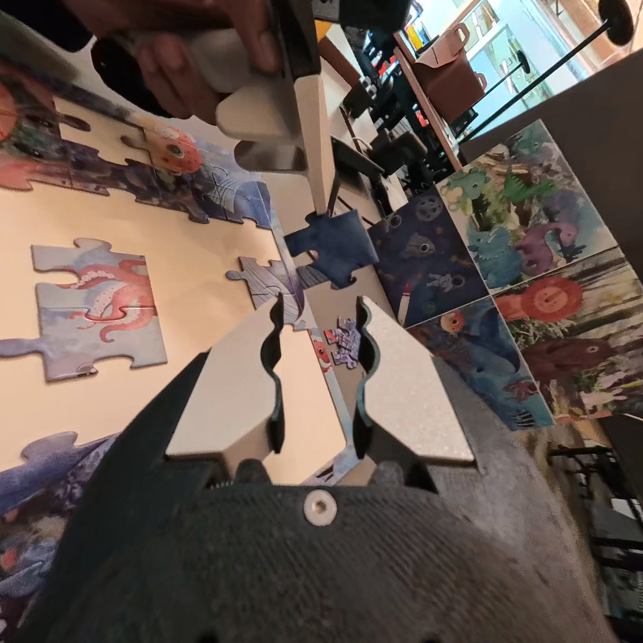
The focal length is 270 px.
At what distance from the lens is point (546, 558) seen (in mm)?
47

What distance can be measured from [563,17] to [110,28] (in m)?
7.013

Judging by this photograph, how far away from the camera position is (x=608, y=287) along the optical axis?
0.855 feet

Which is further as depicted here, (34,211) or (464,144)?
(464,144)

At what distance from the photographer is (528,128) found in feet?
0.938

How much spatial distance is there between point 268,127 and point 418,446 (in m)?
0.164

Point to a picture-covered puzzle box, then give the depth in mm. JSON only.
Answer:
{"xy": [521, 278], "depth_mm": 295}

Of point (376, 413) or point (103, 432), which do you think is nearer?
point (376, 413)

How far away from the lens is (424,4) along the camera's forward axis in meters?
4.342

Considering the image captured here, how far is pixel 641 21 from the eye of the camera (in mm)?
3349

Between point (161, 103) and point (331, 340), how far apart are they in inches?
8.16

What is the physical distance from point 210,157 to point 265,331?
0.700 ft

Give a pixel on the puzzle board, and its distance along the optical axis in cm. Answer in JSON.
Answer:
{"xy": [208, 243], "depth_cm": 20.0}

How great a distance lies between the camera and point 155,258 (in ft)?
0.553

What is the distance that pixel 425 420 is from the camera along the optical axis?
0.231ft

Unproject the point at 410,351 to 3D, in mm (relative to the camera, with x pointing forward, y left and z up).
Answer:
(94, -31, -11)

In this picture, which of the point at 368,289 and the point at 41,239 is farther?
the point at 368,289

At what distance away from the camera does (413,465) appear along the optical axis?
6.4 cm

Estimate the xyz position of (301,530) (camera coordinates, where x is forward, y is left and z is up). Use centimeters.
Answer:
(4.7, 0.3, -3.6)
